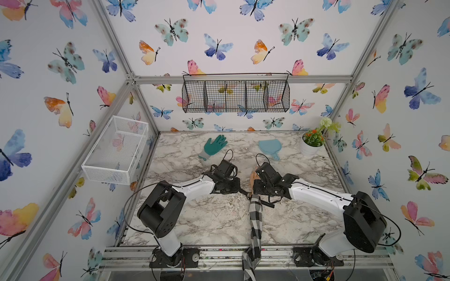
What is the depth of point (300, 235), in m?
0.818
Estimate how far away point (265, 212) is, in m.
0.883
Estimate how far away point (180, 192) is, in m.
0.504
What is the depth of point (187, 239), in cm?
81.1
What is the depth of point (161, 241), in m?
0.543
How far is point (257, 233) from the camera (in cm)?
77.6
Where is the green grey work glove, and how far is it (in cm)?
(210, 149), 113.5 cm
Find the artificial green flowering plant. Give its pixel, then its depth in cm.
(311, 137), 97.4 cm
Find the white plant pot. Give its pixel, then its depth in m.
(312, 144), 1.031 m
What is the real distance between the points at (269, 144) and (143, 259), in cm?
90.2
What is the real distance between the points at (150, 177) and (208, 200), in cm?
36.9
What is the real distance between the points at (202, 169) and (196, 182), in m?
0.451
